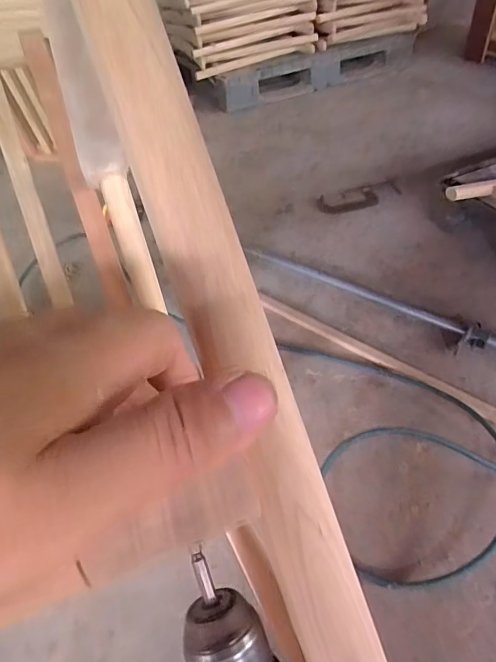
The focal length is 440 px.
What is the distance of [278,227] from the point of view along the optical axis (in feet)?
4.737

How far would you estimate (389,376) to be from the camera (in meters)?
1.026

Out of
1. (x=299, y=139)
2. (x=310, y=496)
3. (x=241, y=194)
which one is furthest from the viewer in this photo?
(x=299, y=139)

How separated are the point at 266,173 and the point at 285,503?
5.459 feet

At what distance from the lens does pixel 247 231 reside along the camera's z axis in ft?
4.772

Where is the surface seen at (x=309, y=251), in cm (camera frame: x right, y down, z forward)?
(19.2, -24.8, 138.5)

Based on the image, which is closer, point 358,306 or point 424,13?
point 358,306

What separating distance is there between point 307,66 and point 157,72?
222.6 centimetres

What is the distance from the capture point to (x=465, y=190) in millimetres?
1198

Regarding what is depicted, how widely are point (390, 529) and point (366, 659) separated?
25.91 inches

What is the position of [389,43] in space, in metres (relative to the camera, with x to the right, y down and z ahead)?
(0.692, -1.411, 2.182)

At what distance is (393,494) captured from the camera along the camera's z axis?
830 millimetres

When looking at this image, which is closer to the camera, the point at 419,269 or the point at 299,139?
the point at 419,269

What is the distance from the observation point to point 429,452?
34.88 inches

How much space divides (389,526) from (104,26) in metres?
0.828

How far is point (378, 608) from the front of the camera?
2.279 ft

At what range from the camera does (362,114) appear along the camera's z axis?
1.987 meters

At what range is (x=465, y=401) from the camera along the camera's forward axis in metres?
0.942

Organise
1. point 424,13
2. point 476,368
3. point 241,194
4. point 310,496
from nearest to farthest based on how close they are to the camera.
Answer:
1. point 310,496
2. point 476,368
3. point 241,194
4. point 424,13

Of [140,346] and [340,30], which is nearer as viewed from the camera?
[140,346]

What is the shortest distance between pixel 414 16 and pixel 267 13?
2.479 ft

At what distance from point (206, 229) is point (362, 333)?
0.982m

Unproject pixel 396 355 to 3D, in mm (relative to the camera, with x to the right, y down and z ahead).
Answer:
(366, 61, 1096)
